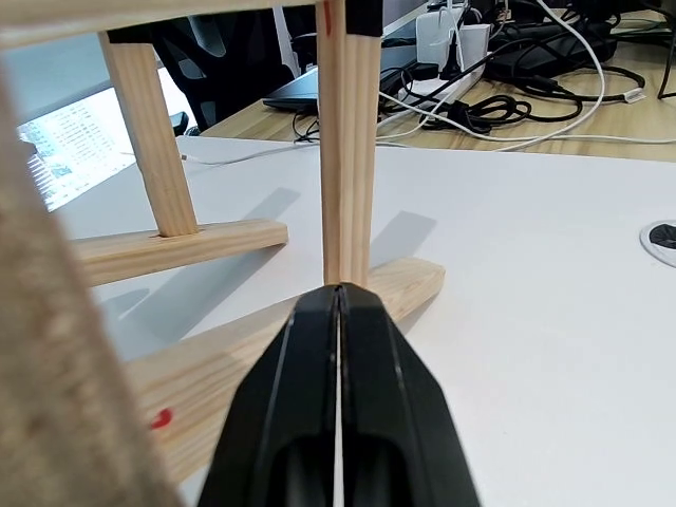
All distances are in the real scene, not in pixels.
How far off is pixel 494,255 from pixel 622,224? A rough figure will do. 10 centimeters.
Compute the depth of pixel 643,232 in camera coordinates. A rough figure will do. 24 centimeters.
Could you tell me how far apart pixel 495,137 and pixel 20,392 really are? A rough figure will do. 48 centimeters.
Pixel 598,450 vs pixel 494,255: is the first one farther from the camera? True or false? False.
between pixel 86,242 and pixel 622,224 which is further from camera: Pixel 622,224.
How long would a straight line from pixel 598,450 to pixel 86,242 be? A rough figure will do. 32 centimeters.
